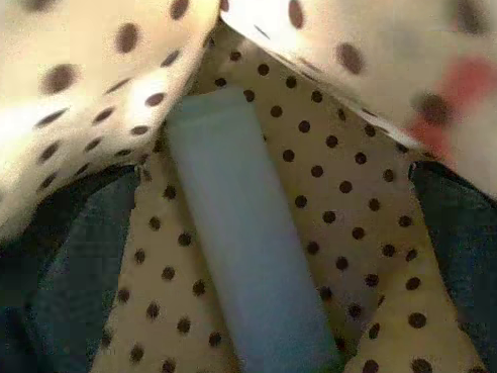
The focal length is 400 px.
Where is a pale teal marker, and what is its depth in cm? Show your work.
Location: (243, 255)
Edges: (204, 253), (293, 223)
Apparent size = sqrt((293 - 204)**2 + (253 - 223)**2) = 94 px
Physical size ~ 2.4 cm
Depth = focal length * physical size / apparent size = 400 * 2.4 / 94 = 10.2 cm
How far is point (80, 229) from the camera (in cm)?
6.8
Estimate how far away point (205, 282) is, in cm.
11.1
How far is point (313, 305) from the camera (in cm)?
9.9
